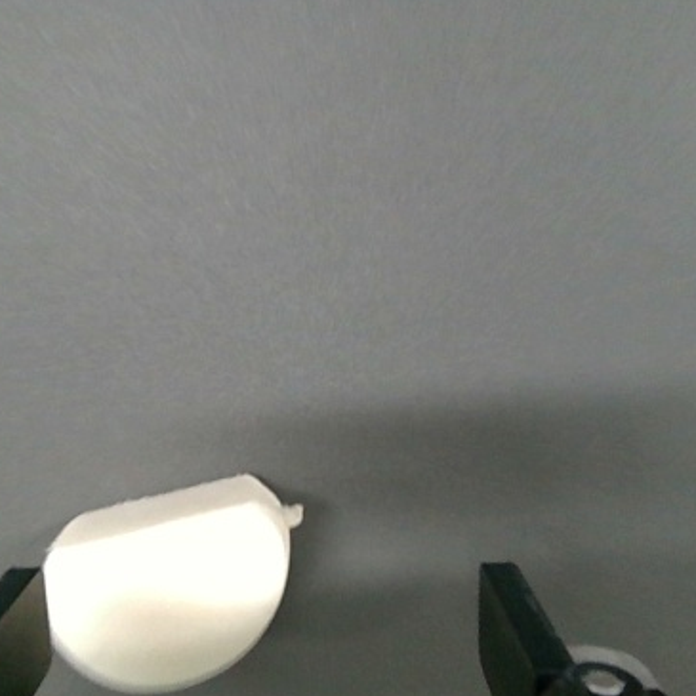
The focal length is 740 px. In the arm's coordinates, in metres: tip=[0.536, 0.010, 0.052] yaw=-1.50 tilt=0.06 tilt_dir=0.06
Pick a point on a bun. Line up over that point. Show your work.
Bun: pixel (170, 584)
Going straight down, the gripper lands at: (273, 569)
Gap right in the image ≈ -0.025 m
Gap up in the image ≈ 0.000 m
Image right, in the arm's axes = (cos(yaw), sin(yaw)) = (cos(-1.50), sin(-1.50)) = (0.071, -0.997)
Image up, in the arm's axes = (-sin(yaw), cos(yaw)) = (0.997, 0.071)
Move = gap right × image right + gap up × image up = -0.025 × (0.071, -0.997) + 0.000 × (0.997, 0.071) = (-0.002, 0.025) m
Target = tip + move = (0.536, 0.010) + (-0.002, 0.025) = (0.534, 0.035) m
Distance to move = √((-0.002)² + 0.025²) = 0.025 m
Already lined up (within 0.02 m)? 0.025 ≥ 0.02, so no
